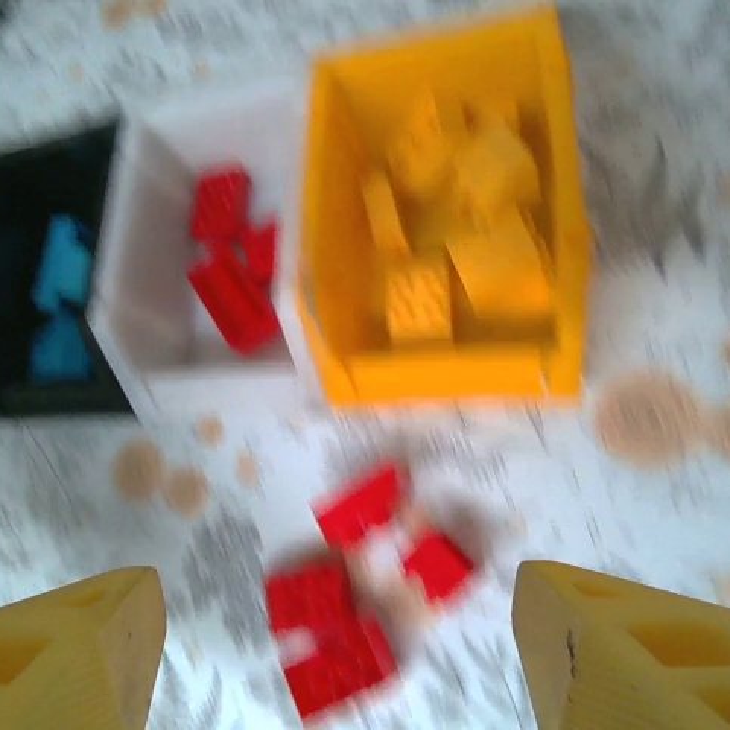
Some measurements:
Prompt: From the camera's view, is the claim 'the yellow brick at column 379, row 196 is not left of the red lego at column 221, row 209' mistaken?
Response: no

Prompt: To move the red lego at column 221, row 209 farther from the frame's centre, would a right or left pan of the camera help?
Response: right

